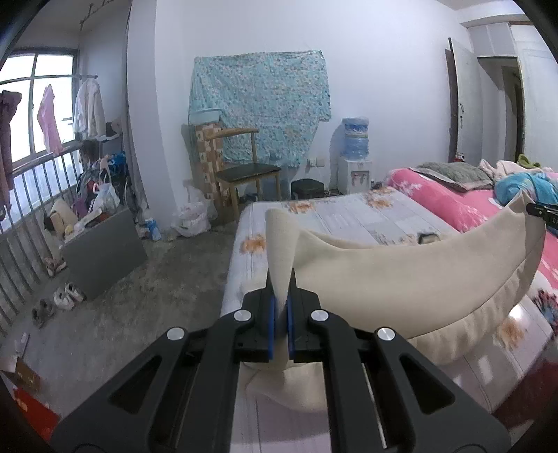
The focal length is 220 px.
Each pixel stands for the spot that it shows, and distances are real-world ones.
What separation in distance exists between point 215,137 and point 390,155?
1.788 meters

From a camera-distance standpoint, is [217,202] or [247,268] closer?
[247,268]

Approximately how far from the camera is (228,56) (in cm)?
154.1

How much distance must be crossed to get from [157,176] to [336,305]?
173.2cm

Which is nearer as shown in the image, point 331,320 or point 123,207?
point 331,320

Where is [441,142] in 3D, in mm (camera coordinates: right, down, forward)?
(1993, -992, 1968)

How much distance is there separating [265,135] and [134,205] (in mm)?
1407

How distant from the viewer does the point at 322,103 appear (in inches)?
70.81

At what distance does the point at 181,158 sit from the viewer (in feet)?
5.509

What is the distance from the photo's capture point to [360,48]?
1520mm

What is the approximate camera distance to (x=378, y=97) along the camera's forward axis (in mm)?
1768

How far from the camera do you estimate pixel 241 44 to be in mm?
1485

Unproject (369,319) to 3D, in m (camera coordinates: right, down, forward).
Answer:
(0.063, 0.069, 0.132)

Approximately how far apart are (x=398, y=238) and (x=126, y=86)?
1990 mm

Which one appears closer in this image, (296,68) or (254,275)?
(254,275)

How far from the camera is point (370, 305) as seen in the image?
137mm

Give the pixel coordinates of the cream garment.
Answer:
(401, 278)

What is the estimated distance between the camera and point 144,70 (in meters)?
1.055
